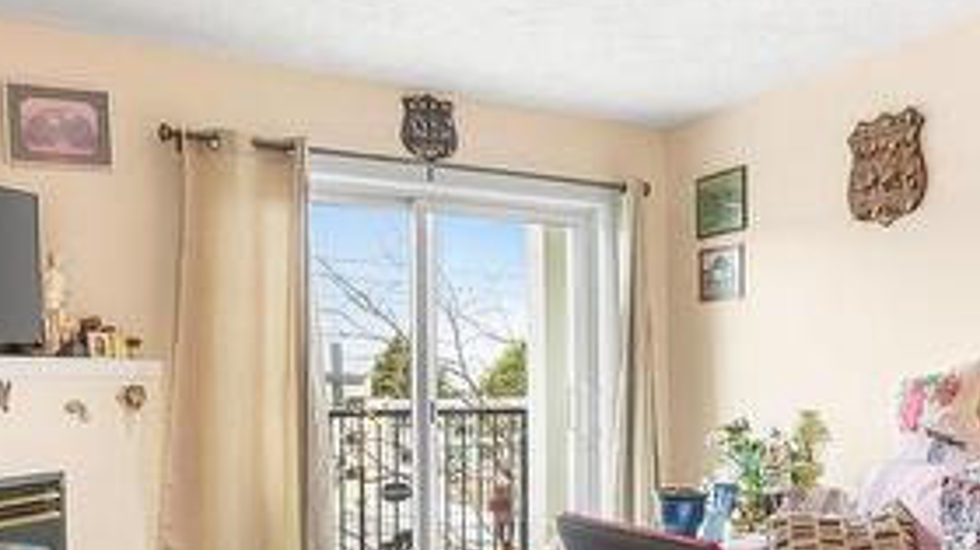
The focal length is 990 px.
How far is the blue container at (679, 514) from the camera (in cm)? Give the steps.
Edge pixels: (682, 486), (682, 537)
True size ≈ 18.6 cm
Apparent size = 537 - 486 = 51 px
Distance = focal length · true size / apparent size = 990 · 18.6 / 51 = 361.1 cm
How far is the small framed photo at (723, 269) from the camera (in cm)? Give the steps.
Edge pixels: (720, 244), (720, 302)
True size ≈ 27.8 cm
Apparent size = 302 - 244 = 58 px
Distance = focal length · true size / apparent size = 990 · 27.8 / 58 = 474.5 cm
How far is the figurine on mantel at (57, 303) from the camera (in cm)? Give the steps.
Edge pixels: (55, 252), (61, 353)
True size ≈ 36.4 cm
Apparent size = √((61 - 55)² + (353 - 252)²) = 101 px
Distance = focal length · true size / apparent size = 990 · 36.4 / 101 = 356.8 cm
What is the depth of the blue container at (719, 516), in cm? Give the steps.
Edge pixels: (727, 480), (714, 542)
True size ≈ 24.5 cm
Apparent size = √((727 - 714)² + (542 - 480)²) = 63 px
Distance = focal length · true size / apparent size = 990 · 24.5 / 63 = 385.0 cm
